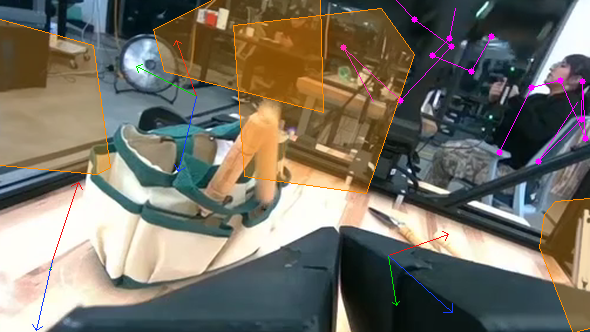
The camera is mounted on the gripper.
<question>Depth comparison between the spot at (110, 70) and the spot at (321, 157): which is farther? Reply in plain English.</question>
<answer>Between the spot at (110, 70) and the spot at (321, 157), the more distant from the lens is the spot at (110, 70).</answer>
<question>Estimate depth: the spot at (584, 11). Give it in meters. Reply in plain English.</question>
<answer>The spot at (584, 11) appears at a camera distance of 3.97m.</answer>
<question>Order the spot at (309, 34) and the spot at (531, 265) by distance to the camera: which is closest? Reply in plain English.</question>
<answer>Of the spot at (309, 34) and the spot at (531, 265), the one in front from the camera's view is the spot at (531, 265).</answer>
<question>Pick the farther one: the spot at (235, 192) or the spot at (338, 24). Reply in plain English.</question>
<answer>Given the spot at (235, 192) and the spot at (338, 24), the farther one from the lens is the spot at (338, 24).</answer>
